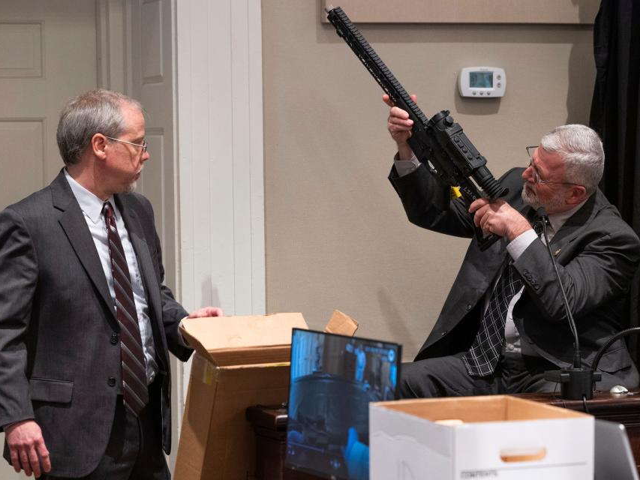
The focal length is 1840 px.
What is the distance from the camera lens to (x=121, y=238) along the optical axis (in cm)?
481

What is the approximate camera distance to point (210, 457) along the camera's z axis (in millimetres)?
4453

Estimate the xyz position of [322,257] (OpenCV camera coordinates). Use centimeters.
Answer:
(1, 6, 652)

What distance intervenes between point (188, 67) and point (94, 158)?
5.22ft

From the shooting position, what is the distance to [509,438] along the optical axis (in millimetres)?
2701

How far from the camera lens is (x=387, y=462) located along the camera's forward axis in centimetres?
293

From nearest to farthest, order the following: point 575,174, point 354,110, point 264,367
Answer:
point 264,367 → point 575,174 → point 354,110

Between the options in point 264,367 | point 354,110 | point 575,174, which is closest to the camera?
point 264,367

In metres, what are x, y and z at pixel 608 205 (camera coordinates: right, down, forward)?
(0.88, -0.10, 5.62)

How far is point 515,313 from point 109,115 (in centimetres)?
143

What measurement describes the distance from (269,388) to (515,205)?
5.44 ft

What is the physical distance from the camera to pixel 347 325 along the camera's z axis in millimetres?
4211

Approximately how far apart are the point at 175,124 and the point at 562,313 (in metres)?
1.72

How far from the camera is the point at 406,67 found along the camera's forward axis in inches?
257

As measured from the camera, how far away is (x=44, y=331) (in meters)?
4.43

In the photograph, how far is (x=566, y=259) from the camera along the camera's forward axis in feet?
17.7

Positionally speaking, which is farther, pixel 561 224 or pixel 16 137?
pixel 16 137

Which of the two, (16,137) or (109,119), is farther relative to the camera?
(16,137)

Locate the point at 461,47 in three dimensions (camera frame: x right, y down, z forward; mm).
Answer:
(509, -691, 6621)

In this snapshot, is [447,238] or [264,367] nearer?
[264,367]

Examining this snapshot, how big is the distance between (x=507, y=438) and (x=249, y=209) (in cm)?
372

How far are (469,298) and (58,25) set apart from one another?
2.20 metres

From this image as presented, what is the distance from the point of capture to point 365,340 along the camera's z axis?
3240 mm
